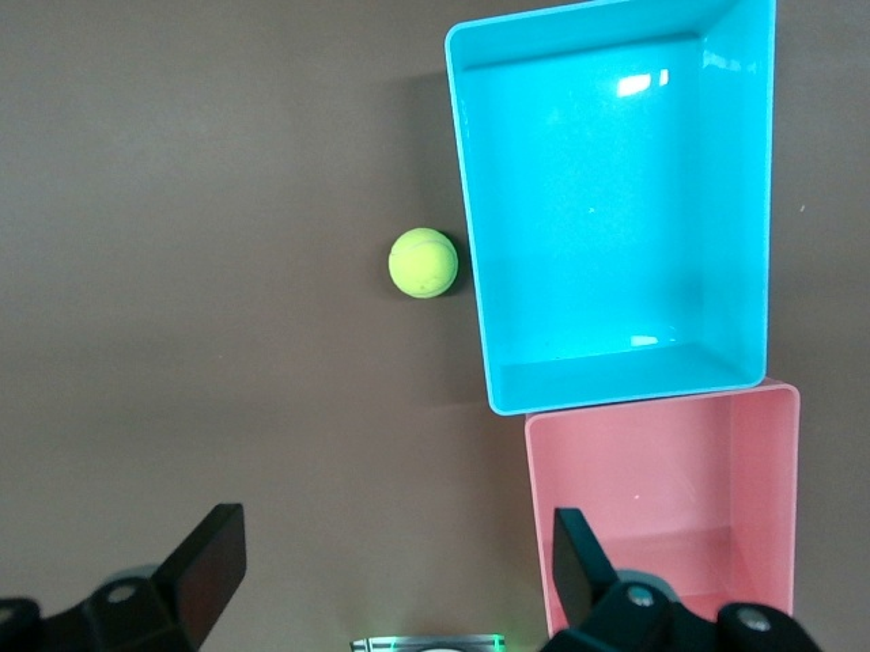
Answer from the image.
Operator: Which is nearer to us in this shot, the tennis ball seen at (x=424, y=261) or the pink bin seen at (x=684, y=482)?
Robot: It's the tennis ball.
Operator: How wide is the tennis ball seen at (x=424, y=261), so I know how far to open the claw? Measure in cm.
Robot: My estimate is 6.5 cm.
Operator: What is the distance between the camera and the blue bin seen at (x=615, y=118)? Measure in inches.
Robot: 19.6 in or so.
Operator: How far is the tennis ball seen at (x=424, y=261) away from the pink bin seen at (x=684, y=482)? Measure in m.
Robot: 0.389 m or so.
